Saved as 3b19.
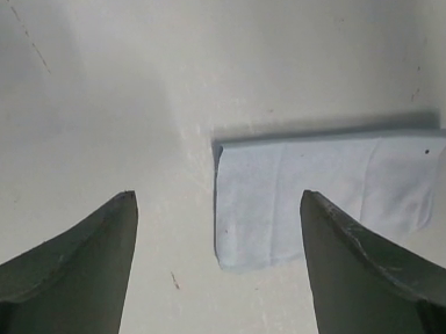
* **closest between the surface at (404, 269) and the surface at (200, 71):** The surface at (404, 269).
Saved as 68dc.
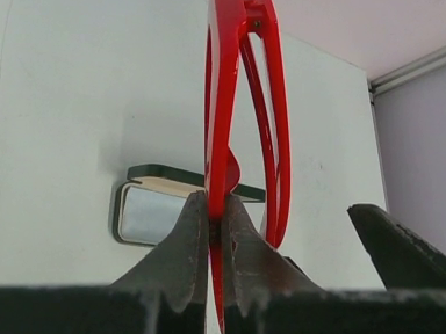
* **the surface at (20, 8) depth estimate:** 47.4cm.
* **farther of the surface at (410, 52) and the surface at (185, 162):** The surface at (410, 52).
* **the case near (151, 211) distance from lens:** 51.2cm.
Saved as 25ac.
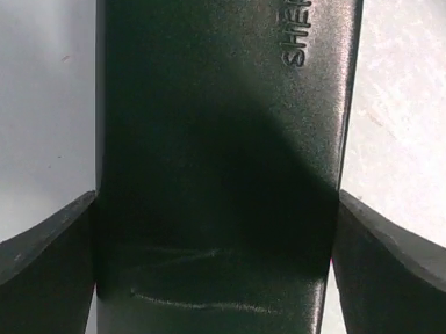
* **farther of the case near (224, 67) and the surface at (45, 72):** The surface at (45, 72).
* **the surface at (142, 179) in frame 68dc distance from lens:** 47.1cm.
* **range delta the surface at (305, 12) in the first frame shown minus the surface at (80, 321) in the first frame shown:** 10.5cm.
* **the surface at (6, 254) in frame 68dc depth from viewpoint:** 42.0cm.
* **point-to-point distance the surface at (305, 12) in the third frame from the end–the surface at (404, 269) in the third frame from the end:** 14.5cm.
